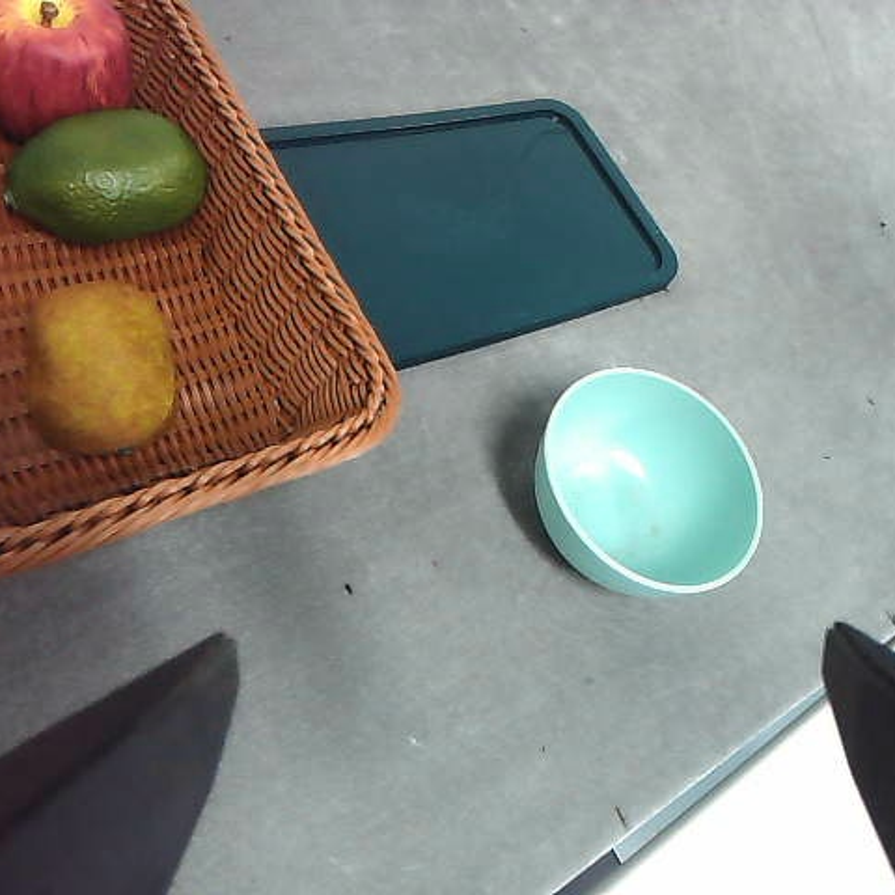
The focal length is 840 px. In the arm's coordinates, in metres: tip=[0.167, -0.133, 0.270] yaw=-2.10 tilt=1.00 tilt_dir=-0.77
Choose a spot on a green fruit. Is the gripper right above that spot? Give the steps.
Green fruit: at (107, 176)
Where the gripper would land: (304, 884)
Error right in the image ≈ -0.130 m
Error up in the image ≈ 0.256 m
Image right, in the arm's axes = (cos(yaw), sin(yaw)) = (cos(-2.10), sin(-2.10)) = (-0.505, -0.863)
Image up, in the arm's axes = (-sin(yaw), cos(yaw)) = (0.863, -0.505)
Move = error right * image right + error up * image up = -0.130 * (-0.505, -0.863) + 0.256 * (0.863, -0.505) = (0.287, -0.017) m
New position = tip + move = (0.167, -0.133) + (0.287, -0.017) = (0.454, -0.150) m
Distance to move = sqrt(0.287^2 + (-0.017)^2) = 0.288 m
Lined up (within 0.02 m)? 0.288 >= 0.02, so no
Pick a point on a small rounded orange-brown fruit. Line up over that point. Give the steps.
Small rounded orange-brown fruit: at (103, 368)
Where the gripper would land: (304, 884)
Error right in the image ≈ -0.108 m
Error up in the image ≈ 0.163 m
Image right, in the arm's axes = (cos(yaw), sin(yaw)) = (cos(-2.10), sin(-2.10)) = (-0.505, -0.863)
Image up, in the arm's axes = (-sin(yaw), cos(yaw)) = (0.863, -0.505)
Move = error right * image right + error up * image up = -0.108 * (-0.505, -0.863) + 0.163 * (0.863, -0.505) = (0.195, 0.011) m
New position = tip + move = (0.167, -0.133) + (0.195, 0.011) = (0.362, -0.122) m
Distance to move = sqrt(0.195^2 + 0.011^2) = 0.195 m
Lined up before the move (within 0.02 m)? 0.195 >= 0.02, so no
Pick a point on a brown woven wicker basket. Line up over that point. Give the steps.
Brown woven wicker basket: at (280, 319)
Where the gripper would land: (304, 884)
Error right in the image ≈ -0.050 m
Error up in the image ≈ 0.224 m
Image right, in the arm's axes = (cos(yaw), sin(yaw)) = (cos(-2.10), sin(-2.10)) = (-0.505, -0.863)
Image up, in the arm's axes = (-sin(yaw), cos(yaw)) = (0.863, -0.505)
Move = error right * image right + error up * image up = -0.050 * (-0.505, -0.863) + 0.224 * (0.863, -0.505) = (0.219, -0.070) m
New position = tip + move = (0.167, -0.133) + (0.219, -0.070) = (0.386, -0.203) m
Distance to move = sqrt(0.219^2 + (-0.070)^2) = 0.230 m
Lined up before the move (within 0.02 m)? 0.230 >= 0.02, so no
